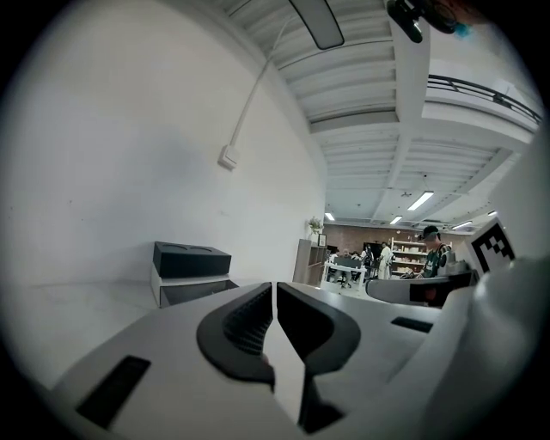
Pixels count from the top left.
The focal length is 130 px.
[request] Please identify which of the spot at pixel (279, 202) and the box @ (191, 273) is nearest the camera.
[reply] box @ (191, 273)
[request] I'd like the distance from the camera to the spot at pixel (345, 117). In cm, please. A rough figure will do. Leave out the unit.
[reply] 125
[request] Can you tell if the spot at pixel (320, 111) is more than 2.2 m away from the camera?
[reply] No
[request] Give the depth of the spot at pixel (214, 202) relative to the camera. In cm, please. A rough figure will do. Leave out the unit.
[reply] 54
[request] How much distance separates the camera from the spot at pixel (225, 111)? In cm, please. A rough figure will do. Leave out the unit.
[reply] 52
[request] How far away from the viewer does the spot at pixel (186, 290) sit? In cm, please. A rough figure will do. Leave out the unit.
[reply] 30
